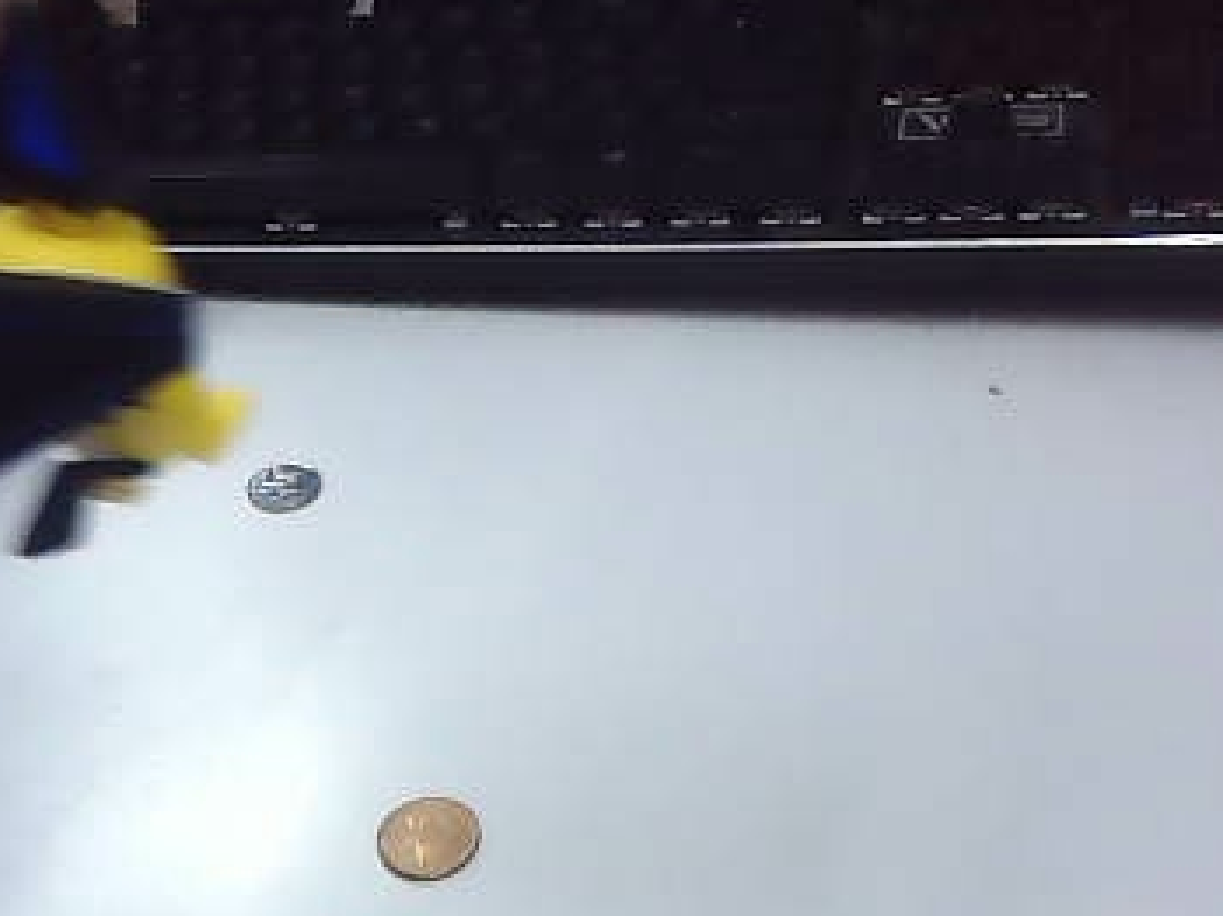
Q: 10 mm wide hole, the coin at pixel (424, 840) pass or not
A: no
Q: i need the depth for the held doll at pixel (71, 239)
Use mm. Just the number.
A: 217
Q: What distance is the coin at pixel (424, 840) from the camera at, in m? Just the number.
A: 0.306
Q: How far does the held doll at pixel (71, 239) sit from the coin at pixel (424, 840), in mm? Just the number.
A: 136
